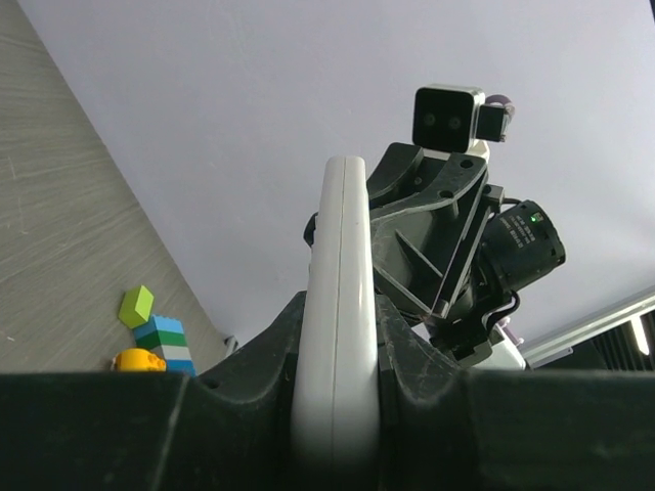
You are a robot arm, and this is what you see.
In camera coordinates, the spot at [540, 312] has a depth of 0.872m.
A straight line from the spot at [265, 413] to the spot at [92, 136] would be 0.749m long.
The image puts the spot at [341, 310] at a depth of 0.098m.
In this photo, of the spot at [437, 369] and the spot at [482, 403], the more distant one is the spot at [437, 369].
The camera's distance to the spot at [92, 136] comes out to 0.700m.
